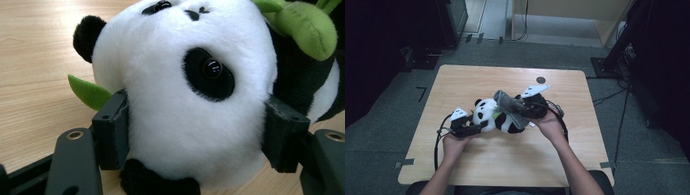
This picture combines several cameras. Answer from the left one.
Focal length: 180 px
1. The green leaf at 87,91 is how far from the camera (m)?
0.104 meters or so.
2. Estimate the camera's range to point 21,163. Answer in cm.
Depth: 11.5 centimeters.
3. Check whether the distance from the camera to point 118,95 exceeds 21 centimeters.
no
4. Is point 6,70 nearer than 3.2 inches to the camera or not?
no
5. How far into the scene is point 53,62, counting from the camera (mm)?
It's roughly 177 millimeters from the lens.
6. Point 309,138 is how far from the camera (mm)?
It's roughly 65 millimeters from the lens.
